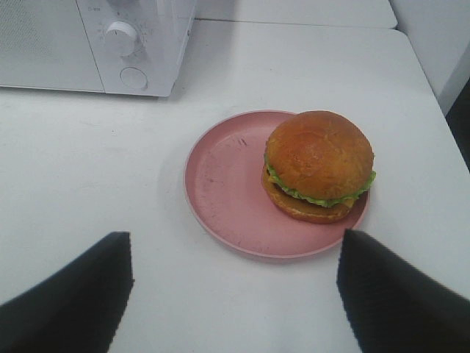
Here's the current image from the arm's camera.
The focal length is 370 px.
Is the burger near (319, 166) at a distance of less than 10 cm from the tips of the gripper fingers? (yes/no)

No.

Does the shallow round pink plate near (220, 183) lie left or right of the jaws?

left

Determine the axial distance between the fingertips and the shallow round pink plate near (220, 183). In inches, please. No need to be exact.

12

